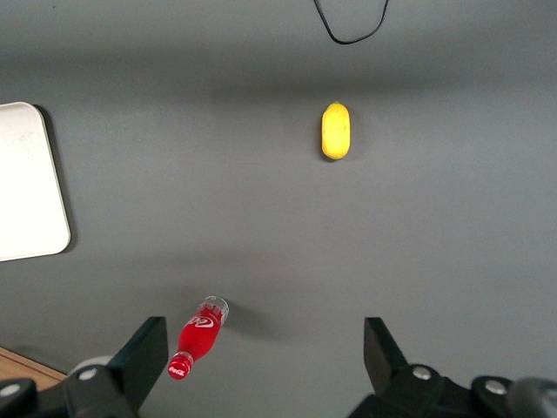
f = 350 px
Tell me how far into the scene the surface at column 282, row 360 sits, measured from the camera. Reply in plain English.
The camera is separated from the surface at column 282, row 360 by 24.6 in.
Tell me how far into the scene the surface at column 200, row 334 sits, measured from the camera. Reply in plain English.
The camera is separated from the surface at column 200, row 334 by 19.5 in.
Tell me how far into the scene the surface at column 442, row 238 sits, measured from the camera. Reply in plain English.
The camera is separated from the surface at column 442, row 238 by 23.0 in.
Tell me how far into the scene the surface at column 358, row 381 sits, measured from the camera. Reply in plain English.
The camera is separated from the surface at column 358, row 381 by 25.0 in.
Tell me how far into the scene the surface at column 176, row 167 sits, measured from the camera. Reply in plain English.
The camera is separated from the surface at column 176, row 167 by 22.7 in.
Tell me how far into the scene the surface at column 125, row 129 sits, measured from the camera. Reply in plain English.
The camera is separated from the surface at column 125, row 129 by 22.4 in.
